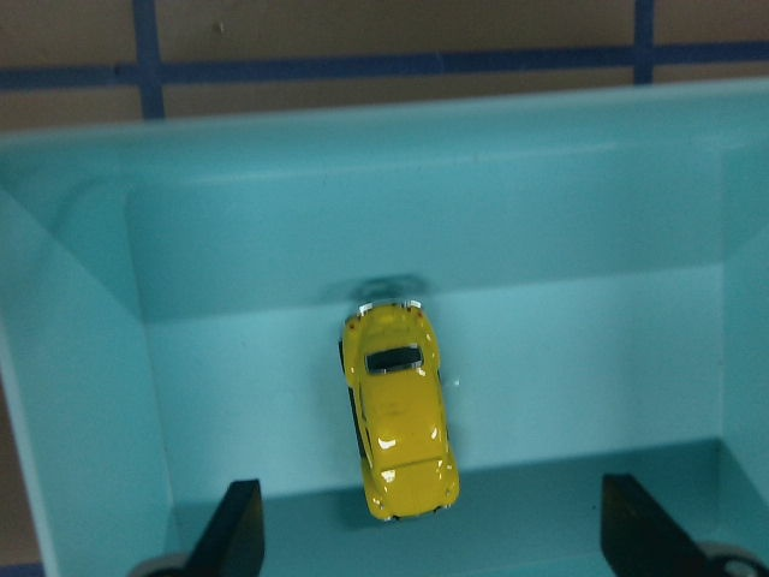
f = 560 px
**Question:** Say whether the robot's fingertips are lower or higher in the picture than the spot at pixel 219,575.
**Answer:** The robot's fingertips are higher in the picture.

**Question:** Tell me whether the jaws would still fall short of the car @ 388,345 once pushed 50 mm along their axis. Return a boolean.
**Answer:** true

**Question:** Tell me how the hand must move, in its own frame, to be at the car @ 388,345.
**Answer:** The TCP reaches the car @ 388,345 after a tool-frame translation of 1.1 cm to the left, 2.4 cm up and 8.5 cm forward.

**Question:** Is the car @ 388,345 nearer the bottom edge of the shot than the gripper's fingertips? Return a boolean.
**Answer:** False.

